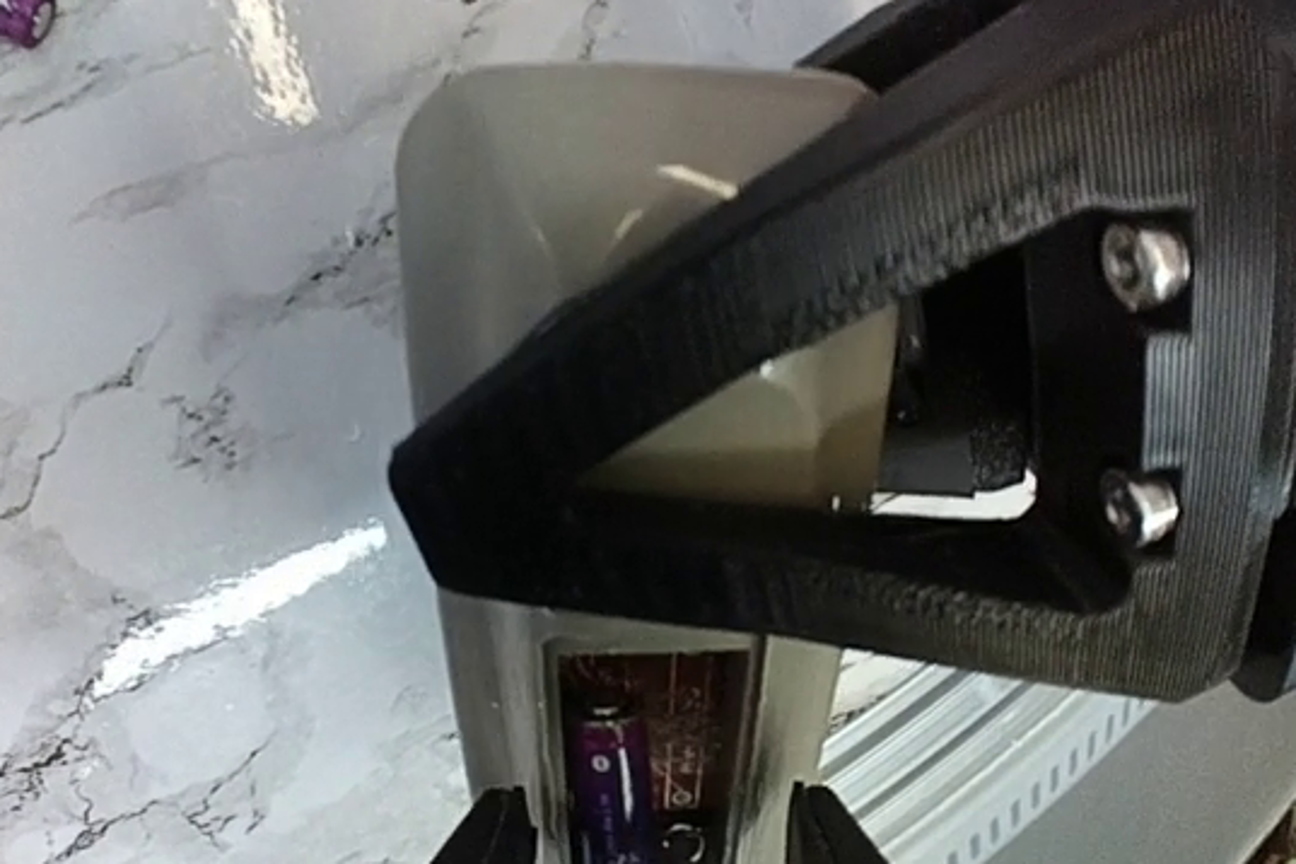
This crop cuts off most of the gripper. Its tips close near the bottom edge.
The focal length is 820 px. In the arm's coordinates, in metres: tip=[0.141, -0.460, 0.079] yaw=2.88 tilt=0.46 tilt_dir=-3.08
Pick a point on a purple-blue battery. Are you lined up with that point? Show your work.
Purple-blue battery: at (611, 749)
Spot straight below the gripper: (658, 826)
Error right in the image ≈ -0.005 m
Error up in the image ≈ 0.013 m
Image right, in the arm's axes = (cos(yaw), sin(yaw)) = (cos(2.88), sin(2.88)) = (-0.966, 0.259)
Image up, in the arm's axes = (-sin(yaw), cos(yaw)) = (-0.259, -0.966)
Move = error right × image right + error up × image up = -0.005 × (-0.966, 0.259) + 0.013 × (-0.259, -0.966) = (0.001, -0.014) m
Target = tip + move = (0.141, -0.460) + (0.001, -0.014) = (0.142, -0.474) m
Distance to move = √(0.001² + (-0.014)²) = 0.014 m
Lined up (within 0.02 m)? 0.014 < 0.02, so yes
